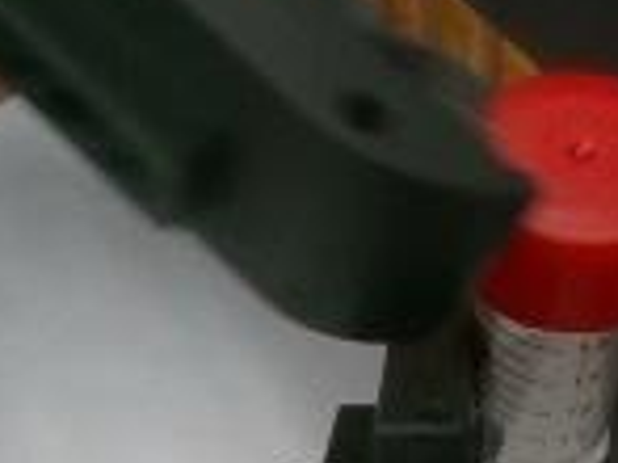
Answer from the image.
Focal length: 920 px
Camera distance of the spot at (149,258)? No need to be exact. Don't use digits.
twenty-eight centimetres
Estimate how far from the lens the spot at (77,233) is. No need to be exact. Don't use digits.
twenty-nine centimetres
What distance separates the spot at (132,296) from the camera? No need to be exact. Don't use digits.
twenty-eight centimetres
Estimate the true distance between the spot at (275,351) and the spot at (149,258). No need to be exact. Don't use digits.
five centimetres
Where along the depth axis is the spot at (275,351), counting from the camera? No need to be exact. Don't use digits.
twenty-six centimetres
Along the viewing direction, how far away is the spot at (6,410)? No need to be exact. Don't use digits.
twenty-five centimetres
